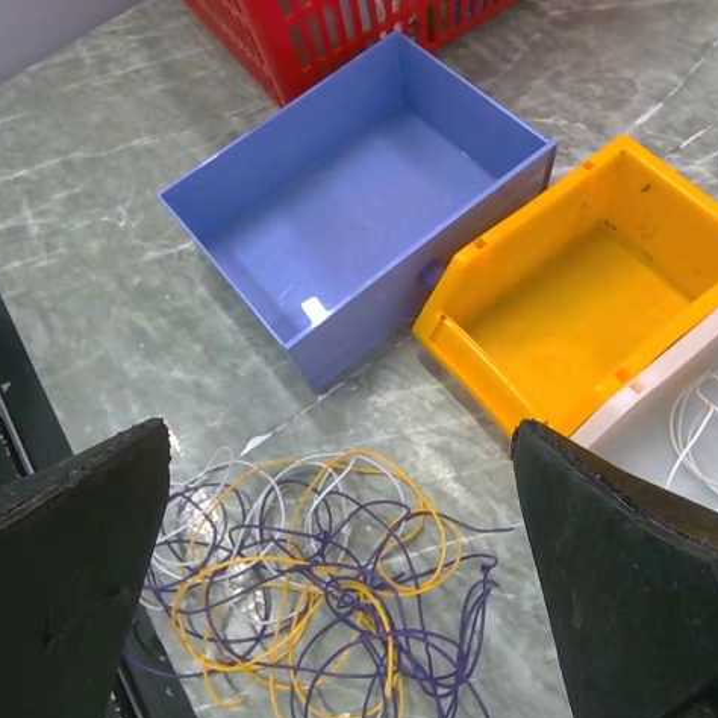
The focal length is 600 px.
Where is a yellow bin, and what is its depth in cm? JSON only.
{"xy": [567, 299], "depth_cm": 42.1}
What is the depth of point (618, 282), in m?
0.420
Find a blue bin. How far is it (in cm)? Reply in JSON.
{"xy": [335, 212], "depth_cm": 48.0}
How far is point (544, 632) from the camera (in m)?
0.342
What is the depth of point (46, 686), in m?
0.091
